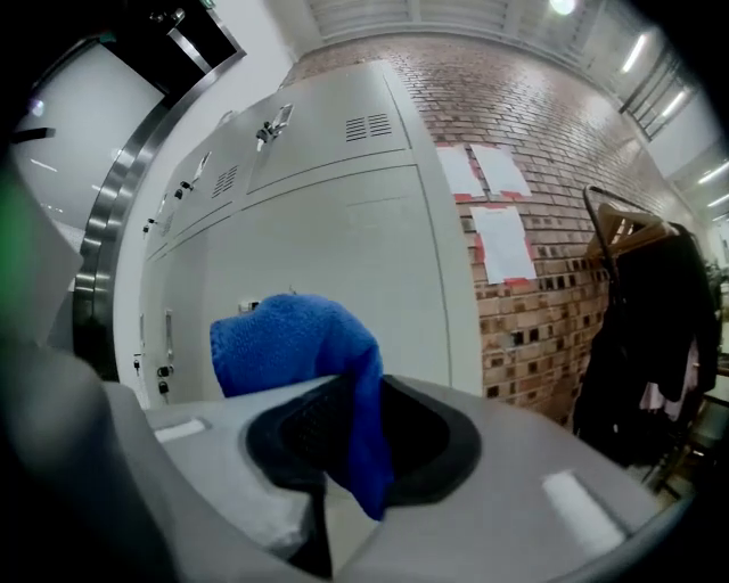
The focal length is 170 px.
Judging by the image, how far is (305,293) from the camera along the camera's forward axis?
0.184m

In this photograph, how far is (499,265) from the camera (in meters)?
0.521

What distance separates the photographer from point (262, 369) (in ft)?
0.268

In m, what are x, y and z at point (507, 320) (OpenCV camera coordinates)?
(0.493, 0.102, 0.496)

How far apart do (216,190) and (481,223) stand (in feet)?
2.607

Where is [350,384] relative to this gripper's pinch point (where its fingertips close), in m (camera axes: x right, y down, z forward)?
(-0.002, 0.005, -0.007)

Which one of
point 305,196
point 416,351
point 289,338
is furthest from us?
point 305,196

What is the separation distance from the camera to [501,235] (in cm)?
52.9

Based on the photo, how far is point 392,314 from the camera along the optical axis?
6.41 inches

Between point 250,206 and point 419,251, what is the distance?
25.8cm

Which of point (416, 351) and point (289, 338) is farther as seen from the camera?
point (416, 351)

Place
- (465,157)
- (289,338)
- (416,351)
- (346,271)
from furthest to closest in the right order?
(465,157) > (346,271) > (416,351) > (289,338)

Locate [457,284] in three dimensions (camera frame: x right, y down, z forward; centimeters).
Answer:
(8.7, -0.7, 15.2)

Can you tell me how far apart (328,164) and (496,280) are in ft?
2.013

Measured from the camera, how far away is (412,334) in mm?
157

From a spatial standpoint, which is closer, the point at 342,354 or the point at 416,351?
the point at 342,354

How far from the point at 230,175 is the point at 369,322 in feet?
1.282

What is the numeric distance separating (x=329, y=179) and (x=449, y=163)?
703 millimetres

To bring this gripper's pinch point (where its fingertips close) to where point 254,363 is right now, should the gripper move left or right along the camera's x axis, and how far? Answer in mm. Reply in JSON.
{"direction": "left", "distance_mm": 53}

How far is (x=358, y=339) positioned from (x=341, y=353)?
13 millimetres

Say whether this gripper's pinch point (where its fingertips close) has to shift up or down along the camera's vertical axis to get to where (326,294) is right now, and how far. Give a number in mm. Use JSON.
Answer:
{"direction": "up", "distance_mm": 50}

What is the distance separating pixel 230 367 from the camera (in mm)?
75

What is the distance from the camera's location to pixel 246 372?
0.078m

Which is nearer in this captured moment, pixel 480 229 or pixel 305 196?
pixel 305 196

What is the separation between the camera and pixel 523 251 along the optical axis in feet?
1.661

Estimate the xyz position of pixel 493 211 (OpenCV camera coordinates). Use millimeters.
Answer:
(499, -312, 544)

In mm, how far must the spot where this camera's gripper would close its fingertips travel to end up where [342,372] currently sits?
9
